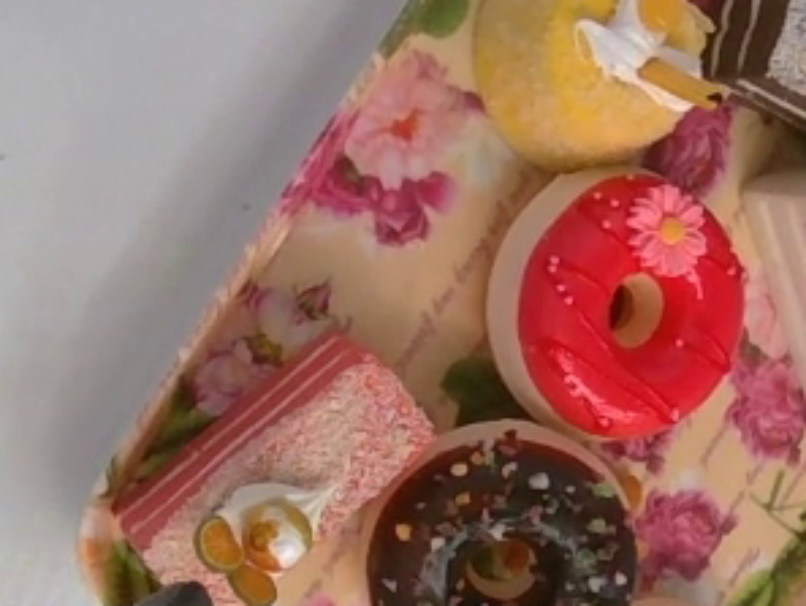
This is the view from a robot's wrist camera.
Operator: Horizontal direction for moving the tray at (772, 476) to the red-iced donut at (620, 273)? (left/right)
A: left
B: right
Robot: A: left
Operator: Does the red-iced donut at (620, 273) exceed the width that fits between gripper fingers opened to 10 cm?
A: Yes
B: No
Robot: B: No
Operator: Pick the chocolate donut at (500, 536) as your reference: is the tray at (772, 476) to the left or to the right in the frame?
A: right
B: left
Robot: A: right
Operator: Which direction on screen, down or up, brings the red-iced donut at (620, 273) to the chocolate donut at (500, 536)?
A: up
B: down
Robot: B: down
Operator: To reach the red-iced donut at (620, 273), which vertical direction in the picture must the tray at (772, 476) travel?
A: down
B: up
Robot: B: up
